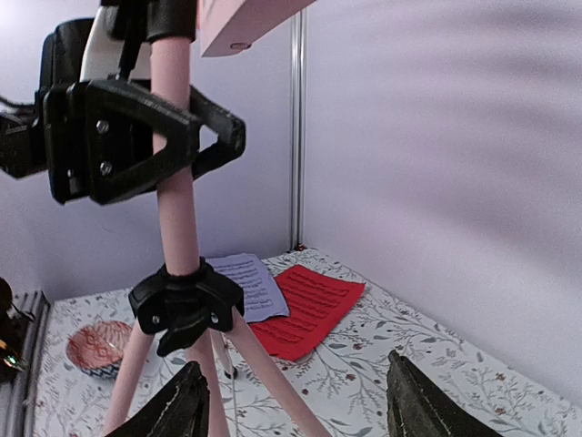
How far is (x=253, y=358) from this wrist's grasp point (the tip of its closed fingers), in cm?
7.2

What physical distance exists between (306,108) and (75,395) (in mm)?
824

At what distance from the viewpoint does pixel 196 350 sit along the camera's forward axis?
16.6cm

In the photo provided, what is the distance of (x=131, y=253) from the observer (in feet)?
2.274

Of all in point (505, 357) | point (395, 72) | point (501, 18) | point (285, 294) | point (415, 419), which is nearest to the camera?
point (415, 419)

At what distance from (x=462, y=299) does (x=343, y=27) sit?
0.641 metres

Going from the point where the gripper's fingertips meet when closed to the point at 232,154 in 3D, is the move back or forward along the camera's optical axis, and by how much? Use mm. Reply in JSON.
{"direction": "forward", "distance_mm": 37}

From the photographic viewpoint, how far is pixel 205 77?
67.7cm

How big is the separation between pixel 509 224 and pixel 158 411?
1.647 feet

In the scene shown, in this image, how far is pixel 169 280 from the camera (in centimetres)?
14.4

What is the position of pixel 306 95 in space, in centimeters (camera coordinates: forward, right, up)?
(79.9, 4.0, 33.0)

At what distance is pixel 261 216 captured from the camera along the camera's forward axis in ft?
2.851

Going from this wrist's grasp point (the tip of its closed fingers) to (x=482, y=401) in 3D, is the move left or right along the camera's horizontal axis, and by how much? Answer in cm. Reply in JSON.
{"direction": "right", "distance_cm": 27.8}

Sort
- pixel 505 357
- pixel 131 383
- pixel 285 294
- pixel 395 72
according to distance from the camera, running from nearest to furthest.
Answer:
pixel 131 383, pixel 505 357, pixel 395 72, pixel 285 294

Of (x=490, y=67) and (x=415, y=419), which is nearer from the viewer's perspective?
(x=415, y=419)

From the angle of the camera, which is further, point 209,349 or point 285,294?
point 285,294

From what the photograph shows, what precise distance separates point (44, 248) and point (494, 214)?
0.922 metres

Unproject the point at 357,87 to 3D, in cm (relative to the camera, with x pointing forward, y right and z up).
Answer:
(63.7, 14.5, 28.5)

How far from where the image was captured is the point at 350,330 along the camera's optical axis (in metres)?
0.535

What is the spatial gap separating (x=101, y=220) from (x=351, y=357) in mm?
611

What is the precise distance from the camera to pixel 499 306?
1.395 feet

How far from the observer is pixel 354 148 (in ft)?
2.239

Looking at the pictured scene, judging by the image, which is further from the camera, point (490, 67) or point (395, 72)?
point (395, 72)

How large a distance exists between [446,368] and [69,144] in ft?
1.788

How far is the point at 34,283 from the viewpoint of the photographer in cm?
56.5

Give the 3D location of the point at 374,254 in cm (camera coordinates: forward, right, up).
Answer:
(68.3, 18.5, -8.5)

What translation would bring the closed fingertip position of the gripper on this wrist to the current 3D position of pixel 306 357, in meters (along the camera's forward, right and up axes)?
(0.373, 0.021, -0.175)
